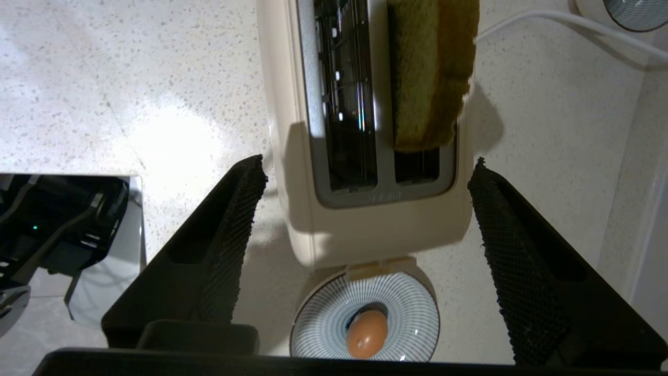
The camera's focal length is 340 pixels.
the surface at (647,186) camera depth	17.3 in
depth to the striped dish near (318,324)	15.1 in
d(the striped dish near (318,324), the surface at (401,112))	11.2 in
